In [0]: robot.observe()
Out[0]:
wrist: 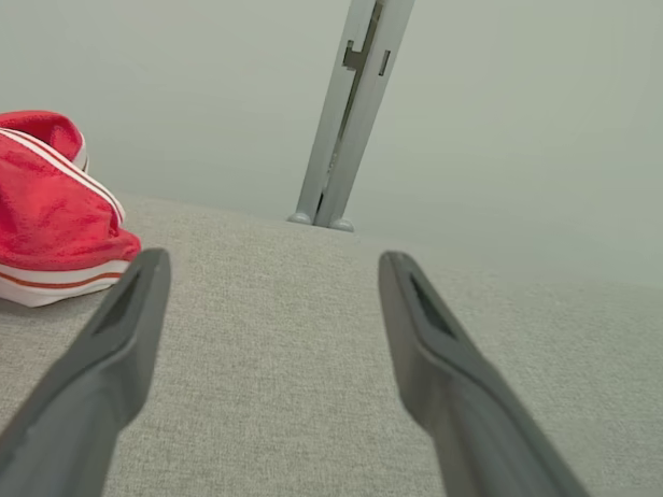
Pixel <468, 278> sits forty-eight centimetres from the camera.
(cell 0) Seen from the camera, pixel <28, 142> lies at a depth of twenty-nine centimetres.
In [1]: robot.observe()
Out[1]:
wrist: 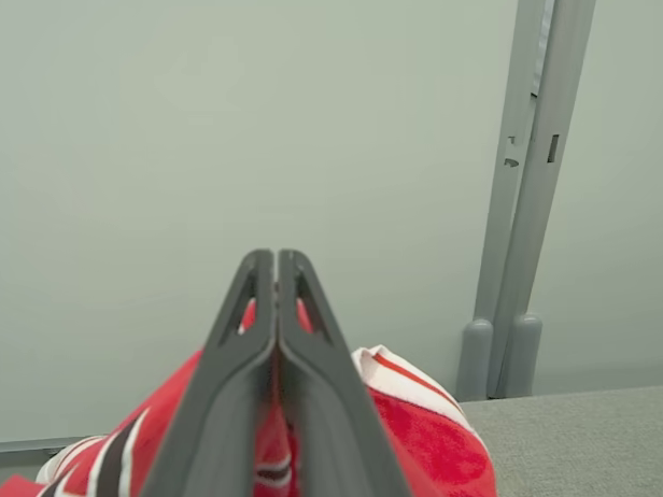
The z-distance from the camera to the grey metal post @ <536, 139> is sixty-three centimetres.
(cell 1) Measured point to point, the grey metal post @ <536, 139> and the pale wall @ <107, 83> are forty-eight centimetres apart.
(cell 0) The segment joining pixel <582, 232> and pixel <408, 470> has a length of seventy-six centimetres.
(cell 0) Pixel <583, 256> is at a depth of ninety-five centimetres.
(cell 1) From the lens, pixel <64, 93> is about fifty-two centimetres away.
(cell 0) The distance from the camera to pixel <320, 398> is twenty-nine centimetres.
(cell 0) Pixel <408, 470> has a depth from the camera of twenty-seven centimetres.
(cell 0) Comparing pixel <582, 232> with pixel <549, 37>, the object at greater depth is pixel <582, 232>.
